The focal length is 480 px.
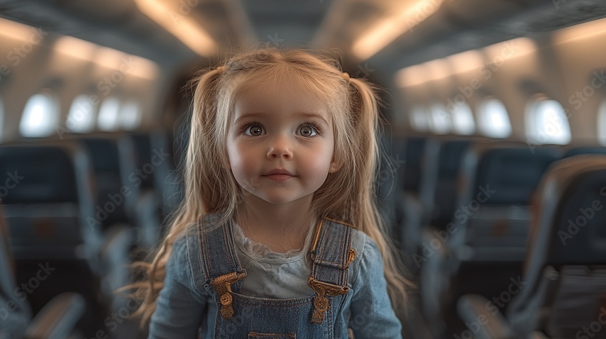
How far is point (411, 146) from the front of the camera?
20.2ft

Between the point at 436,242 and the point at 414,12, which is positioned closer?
the point at 436,242

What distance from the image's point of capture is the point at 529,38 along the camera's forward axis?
301cm

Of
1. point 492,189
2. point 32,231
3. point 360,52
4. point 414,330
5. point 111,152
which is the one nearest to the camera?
point 32,231

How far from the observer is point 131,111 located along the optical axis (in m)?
7.04

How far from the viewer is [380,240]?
1.17m

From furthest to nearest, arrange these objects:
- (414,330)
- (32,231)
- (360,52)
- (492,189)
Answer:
(360,52) > (414,330) > (492,189) > (32,231)

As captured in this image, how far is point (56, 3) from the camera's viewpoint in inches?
95.9

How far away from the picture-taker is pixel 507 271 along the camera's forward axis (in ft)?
10.0

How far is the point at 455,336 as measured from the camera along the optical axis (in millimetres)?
3210

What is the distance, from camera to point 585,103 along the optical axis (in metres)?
2.64

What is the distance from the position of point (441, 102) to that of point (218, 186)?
5.47 metres

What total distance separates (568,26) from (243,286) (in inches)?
90.3

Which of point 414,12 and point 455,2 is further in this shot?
point 414,12

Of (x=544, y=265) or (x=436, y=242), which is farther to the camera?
(x=436, y=242)

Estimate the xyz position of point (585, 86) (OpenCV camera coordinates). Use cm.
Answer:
(146, -43, 258)

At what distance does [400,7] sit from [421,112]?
10.1 feet

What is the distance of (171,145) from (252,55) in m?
6.82

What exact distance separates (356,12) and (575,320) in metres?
4.39

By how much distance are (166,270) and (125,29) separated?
3350 millimetres

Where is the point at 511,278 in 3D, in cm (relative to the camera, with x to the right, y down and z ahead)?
(131, 68, 307)

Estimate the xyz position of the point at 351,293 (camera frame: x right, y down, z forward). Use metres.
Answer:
(0.10, 0.26, 1.03)

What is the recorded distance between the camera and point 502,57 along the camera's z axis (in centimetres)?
361
